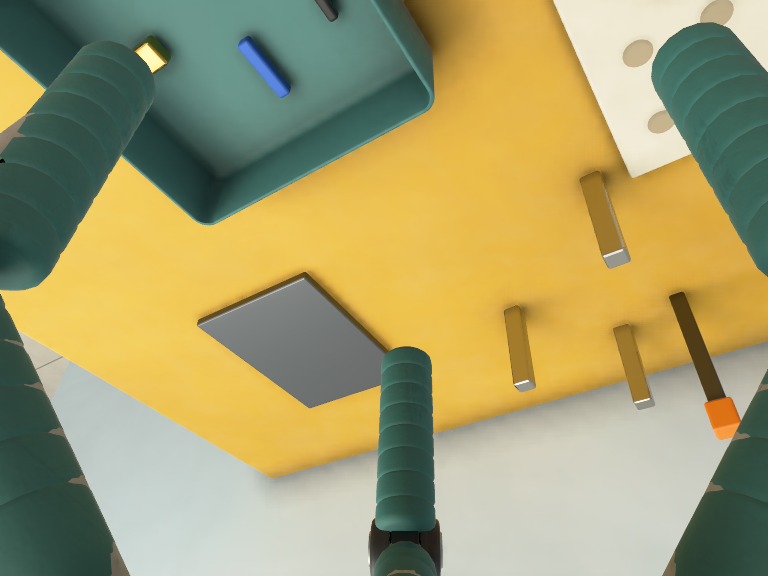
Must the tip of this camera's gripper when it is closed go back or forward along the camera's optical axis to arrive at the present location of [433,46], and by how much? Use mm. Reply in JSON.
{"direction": "forward", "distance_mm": 214}

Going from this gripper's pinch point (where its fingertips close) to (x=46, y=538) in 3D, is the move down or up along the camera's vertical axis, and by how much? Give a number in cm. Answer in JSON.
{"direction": "down", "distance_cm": 4.3}

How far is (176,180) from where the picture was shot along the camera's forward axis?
37.4 cm

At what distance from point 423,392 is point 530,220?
30.4 centimetres

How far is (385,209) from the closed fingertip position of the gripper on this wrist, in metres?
0.306

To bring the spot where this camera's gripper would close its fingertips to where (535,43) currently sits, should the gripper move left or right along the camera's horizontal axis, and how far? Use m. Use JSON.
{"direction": "right", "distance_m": 0.081}

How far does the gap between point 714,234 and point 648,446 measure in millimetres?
201

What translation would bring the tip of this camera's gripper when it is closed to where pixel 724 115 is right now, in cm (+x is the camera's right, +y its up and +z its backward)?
(4.3, 0.4, 4.5)

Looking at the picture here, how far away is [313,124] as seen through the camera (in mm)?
378

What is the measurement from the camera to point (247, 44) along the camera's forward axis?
332 millimetres

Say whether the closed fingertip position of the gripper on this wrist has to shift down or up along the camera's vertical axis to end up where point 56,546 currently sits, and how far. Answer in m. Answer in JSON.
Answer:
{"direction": "down", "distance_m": 0.044}

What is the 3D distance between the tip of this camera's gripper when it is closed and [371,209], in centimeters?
30.7

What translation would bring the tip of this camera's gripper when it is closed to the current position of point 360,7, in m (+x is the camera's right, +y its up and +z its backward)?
(-0.016, 0.130, -0.196)

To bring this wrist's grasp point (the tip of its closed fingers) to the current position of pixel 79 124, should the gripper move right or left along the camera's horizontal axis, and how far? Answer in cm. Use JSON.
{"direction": "left", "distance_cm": 4.8}

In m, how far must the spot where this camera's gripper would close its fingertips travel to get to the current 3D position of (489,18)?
0.243

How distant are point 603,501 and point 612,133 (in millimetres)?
325

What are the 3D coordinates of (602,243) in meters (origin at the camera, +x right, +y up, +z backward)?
(0.130, 0.026, -0.362)

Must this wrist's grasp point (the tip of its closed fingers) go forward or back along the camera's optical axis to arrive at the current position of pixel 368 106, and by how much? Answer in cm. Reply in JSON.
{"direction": "forward", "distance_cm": 22.5}

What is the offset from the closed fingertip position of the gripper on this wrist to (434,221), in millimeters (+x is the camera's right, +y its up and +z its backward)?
(33, 28, -311)

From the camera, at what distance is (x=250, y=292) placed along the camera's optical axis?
50.3 cm
